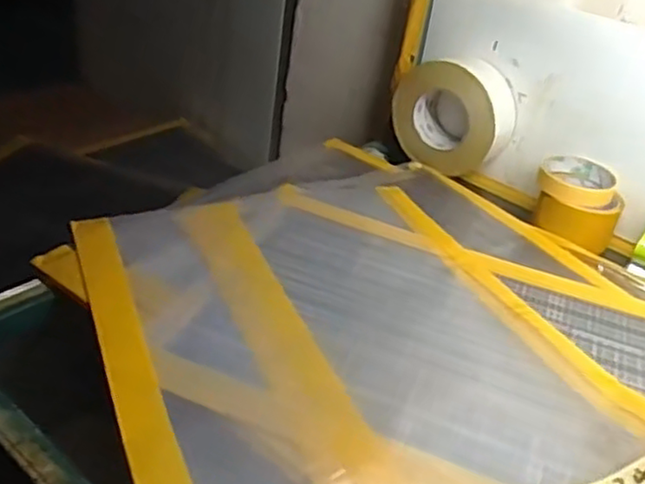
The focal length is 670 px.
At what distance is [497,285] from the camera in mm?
653

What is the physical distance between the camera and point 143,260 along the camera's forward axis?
62.0cm

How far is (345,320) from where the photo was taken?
587 millimetres

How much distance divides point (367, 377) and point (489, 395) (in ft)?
0.317

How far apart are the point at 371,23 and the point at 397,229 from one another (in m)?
0.428

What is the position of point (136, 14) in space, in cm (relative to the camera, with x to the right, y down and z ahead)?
(-43.9, -53.8, 159.1)

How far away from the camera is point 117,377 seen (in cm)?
48.5

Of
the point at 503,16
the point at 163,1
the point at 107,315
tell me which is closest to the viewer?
the point at 107,315

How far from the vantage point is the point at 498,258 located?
0.701m

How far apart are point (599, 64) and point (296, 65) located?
1.725ft

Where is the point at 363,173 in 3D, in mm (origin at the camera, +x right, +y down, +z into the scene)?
(52, -88, 858)

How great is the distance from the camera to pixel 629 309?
666mm

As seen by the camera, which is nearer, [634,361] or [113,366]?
[113,366]

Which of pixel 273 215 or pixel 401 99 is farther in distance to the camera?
pixel 401 99

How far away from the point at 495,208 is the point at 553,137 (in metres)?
0.112

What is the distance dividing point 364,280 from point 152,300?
0.648 feet

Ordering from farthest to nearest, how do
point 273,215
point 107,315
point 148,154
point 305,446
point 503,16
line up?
point 148,154, point 503,16, point 273,215, point 107,315, point 305,446

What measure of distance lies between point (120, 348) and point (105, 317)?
0.153 feet

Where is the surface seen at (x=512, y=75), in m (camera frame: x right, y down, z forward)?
(0.233, -0.205, 0.826)

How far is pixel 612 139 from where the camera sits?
0.779 m

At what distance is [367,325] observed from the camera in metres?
0.584

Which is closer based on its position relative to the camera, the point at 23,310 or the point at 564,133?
the point at 23,310

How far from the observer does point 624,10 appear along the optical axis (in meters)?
0.902
